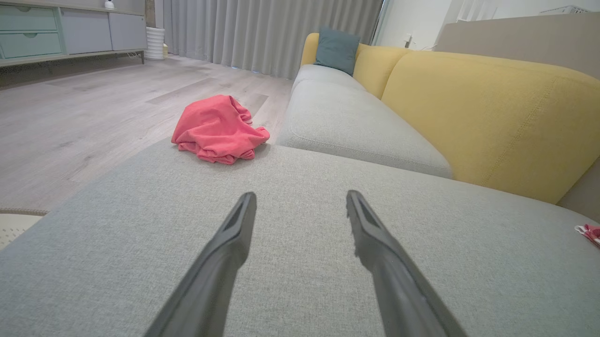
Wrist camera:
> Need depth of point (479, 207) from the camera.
40.6 cm.
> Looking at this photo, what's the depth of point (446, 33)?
150.8 cm.
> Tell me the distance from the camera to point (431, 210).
36.0 cm.
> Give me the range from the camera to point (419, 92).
109.8 cm.
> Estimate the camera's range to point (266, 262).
23.2 cm.
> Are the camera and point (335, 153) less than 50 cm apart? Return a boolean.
False
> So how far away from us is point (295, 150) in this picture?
50.1 cm.
